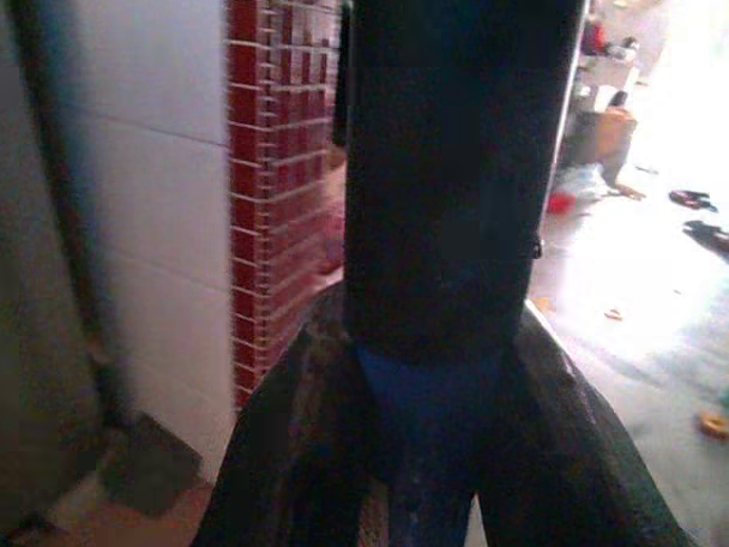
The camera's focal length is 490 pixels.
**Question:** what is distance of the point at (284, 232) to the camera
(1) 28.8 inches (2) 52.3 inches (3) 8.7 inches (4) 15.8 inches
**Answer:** 1

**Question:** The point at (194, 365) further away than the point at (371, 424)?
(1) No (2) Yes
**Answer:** 2

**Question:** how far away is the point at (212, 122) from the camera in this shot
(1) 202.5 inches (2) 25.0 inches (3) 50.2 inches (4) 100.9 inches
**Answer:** 2

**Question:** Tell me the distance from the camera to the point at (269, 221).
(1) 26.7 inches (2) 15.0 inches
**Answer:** 1

